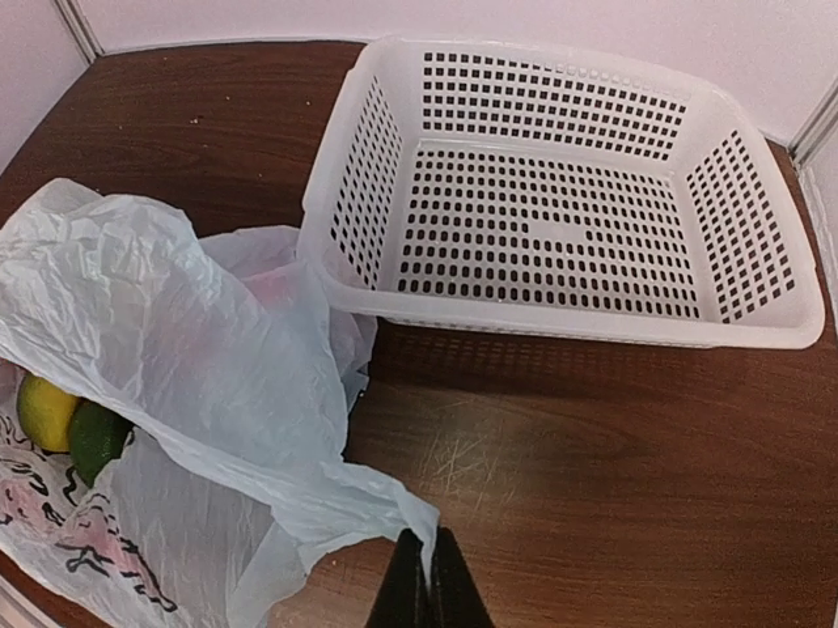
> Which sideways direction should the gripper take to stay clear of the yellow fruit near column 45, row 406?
right
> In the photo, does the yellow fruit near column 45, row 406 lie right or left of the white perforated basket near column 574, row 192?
left
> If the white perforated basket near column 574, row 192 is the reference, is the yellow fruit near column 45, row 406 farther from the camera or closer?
closer
